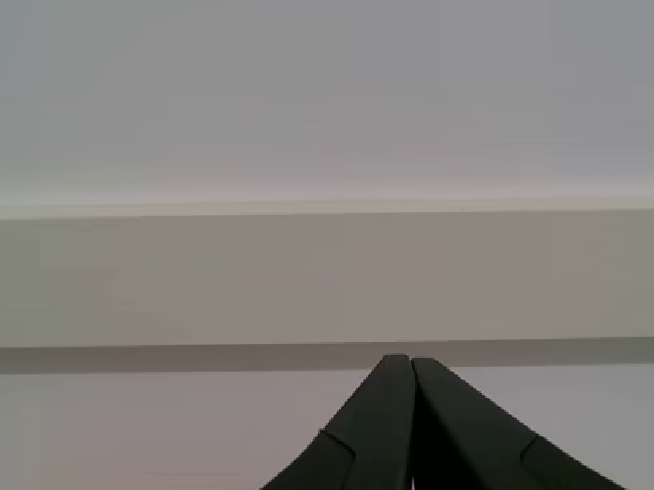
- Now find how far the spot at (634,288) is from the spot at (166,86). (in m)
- 0.349 meters
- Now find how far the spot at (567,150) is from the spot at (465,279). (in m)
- 0.111 meters
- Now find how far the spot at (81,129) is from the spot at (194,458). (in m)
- 0.268 meters
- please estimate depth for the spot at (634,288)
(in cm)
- 42.1 centimeters
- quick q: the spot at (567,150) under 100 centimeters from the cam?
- yes
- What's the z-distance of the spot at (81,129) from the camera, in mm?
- 428 millimeters
